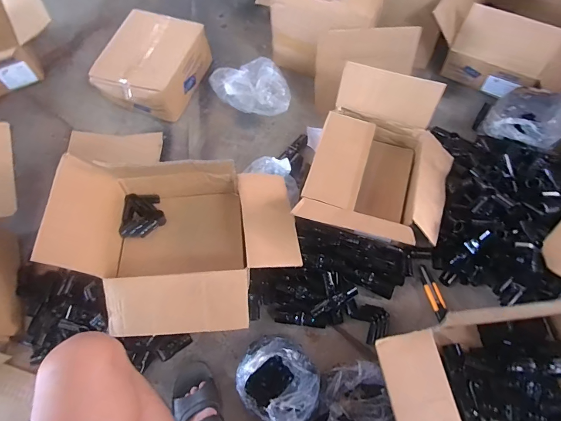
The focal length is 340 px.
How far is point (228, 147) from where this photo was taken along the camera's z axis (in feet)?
3.58

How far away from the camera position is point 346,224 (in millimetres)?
757

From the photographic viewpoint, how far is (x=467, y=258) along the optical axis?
2.789 feet

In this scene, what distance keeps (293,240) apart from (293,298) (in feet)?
0.52

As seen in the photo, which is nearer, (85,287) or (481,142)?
(85,287)

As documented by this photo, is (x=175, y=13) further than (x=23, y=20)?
Yes

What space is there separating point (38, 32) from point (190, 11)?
54.3 centimetres

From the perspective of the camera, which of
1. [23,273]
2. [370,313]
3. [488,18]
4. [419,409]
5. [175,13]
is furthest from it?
[175,13]

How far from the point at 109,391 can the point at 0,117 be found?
1.16m

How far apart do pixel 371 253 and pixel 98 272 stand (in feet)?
2.14

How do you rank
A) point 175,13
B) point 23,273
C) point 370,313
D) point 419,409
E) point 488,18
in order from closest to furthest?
point 419,409 → point 370,313 → point 23,273 → point 488,18 → point 175,13

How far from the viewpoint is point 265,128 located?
1120 millimetres

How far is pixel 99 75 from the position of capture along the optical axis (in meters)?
1.07

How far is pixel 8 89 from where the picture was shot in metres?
1.16

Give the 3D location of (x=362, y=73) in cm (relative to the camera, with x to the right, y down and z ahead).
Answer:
(21.8, -36.6, 90.1)

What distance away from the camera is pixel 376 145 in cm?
101.2

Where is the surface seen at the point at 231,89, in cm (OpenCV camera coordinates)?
(-15.9, -39.5, 110.2)

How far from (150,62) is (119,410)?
97.7cm

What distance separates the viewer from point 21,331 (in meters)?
0.89

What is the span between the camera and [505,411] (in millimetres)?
723

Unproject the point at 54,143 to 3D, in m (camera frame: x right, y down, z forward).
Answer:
(-0.718, -0.212, 1.072)

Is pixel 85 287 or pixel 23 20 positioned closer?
pixel 85 287

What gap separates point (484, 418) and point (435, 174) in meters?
0.57
